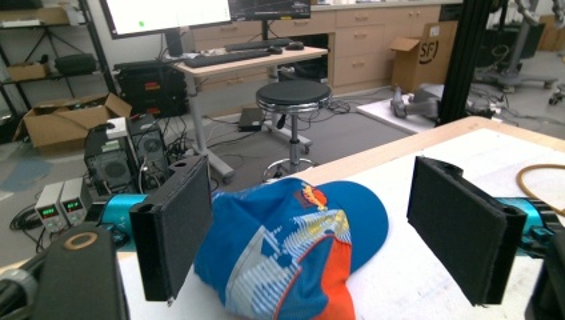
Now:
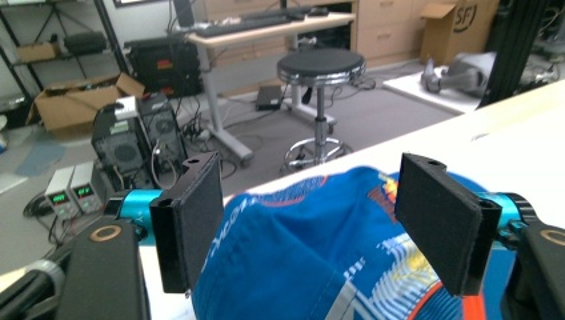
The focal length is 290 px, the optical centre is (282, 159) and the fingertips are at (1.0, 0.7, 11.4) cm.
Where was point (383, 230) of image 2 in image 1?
[296, 212]
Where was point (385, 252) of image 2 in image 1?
[293, 222]
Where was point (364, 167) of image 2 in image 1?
[293, 178]
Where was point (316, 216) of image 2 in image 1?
[255, 201]
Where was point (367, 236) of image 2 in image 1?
[286, 215]
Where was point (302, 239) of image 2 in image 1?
[247, 211]
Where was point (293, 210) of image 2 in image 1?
[243, 197]
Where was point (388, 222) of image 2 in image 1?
[300, 208]
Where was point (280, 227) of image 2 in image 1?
[235, 204]
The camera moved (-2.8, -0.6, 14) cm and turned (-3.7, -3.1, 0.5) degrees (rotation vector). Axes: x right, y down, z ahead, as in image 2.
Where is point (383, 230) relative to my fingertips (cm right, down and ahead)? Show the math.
Match in image 1: (296, 212)
Lens distortion: small
Corrected for the turn = (296, 212) rotated by (3.7, 3.1, -0.5) degrees = (312, 193)
Shift in x = 312 − 383 = -71 px
Pixels from centre = 312 − 282 = 30 px
Depth = (focal length × move right − pixels from centre × move ahead) / shift = (290 × (-2.8) − 30 × 14) / (-71) = (-812 − 420) / (-71) = -1232 / (-71) = 17.4 cm
Right of the camera = (x − centre x) × depth / focal length = (383 − 282) × 17.4 / 290 = 6.1 cm
Down from the camera = (y − centre y) × depth / focal length = (230 − 159) × 17.4 / 290 = 4.3 cm
From the fingertips = (right, down, depth) − fingertips = (6.1, 4.3, 17.4) − (1.0, 0.7, 11.4) = (5.1, 3.6, 6.0) cm
Would the fingertips close on that exact spot? no
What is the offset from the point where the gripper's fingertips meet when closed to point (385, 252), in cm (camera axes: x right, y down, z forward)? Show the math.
Match in image 1: (293, 222)
Lens distortion: small
Corrected for the turn = (293, 222) rotated by (3.7, 3.1, -0.5) degrees = (309, 203)
Shift in x = 309 − 385 = -76 px
Pixels from centre = 309 − 282 = 27 px
Depth = (focal length × move right − pixels from centre × move ahead) / shift = (290 × (-2.8) − 27 × 14) / (-76) = (-812 − 378) / (-76) = -1190 / (-76) = 15.7 cm
Right of the camera = (x − centre x) × depth / focal length = (385 − 282) × 15.7 / 290 = 5.6 cm
Down from the camera = (y − centre y) × depth / focal length = (252 − 159) × 15.7 / 290 = 5.0 cm
From the fingertips = (right, down, depth) − fingertips = (5.6, 5.0, 15.7) − (1.0, 0.7, 11.4) = (4.6, 4.3, 4.3) cm
Would the fingertips close on that exact spot? no
